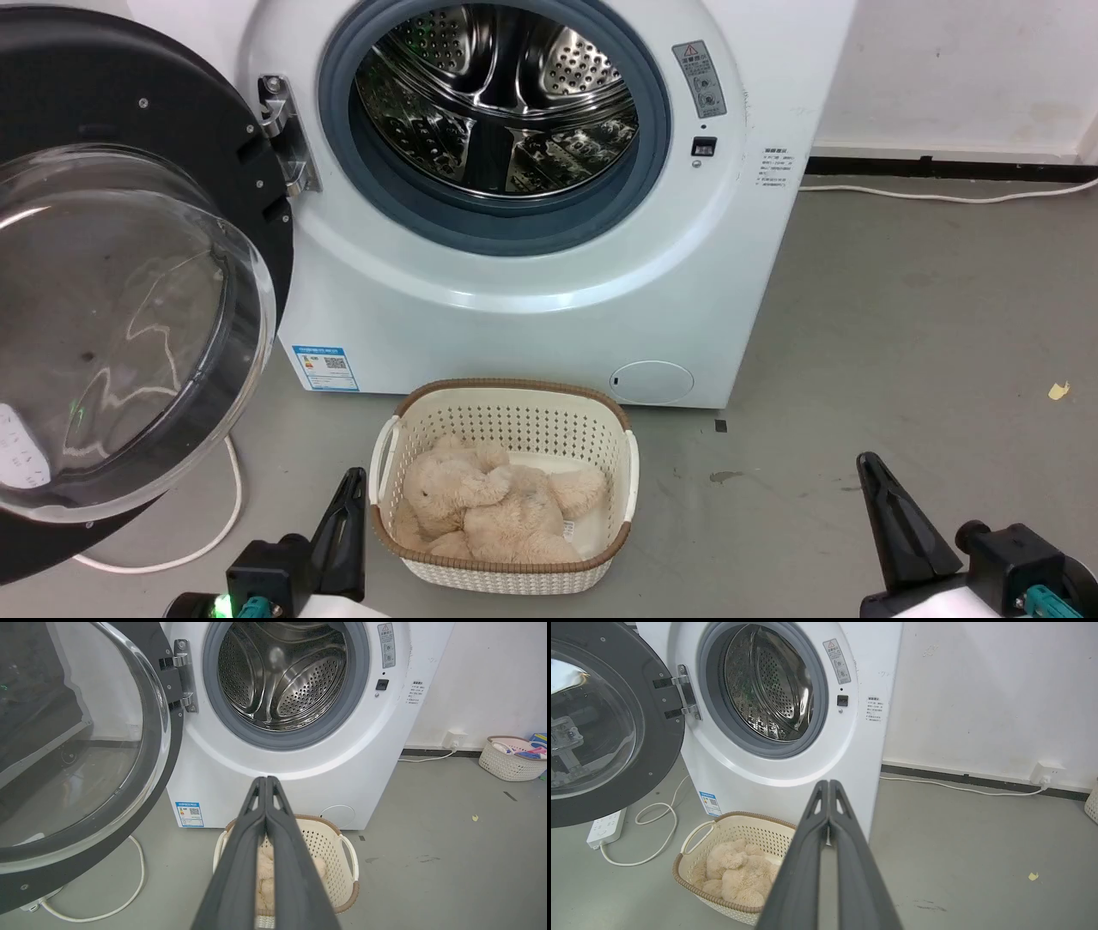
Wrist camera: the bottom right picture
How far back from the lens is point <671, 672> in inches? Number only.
20

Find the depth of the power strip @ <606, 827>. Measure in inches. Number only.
29

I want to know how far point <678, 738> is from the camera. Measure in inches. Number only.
21

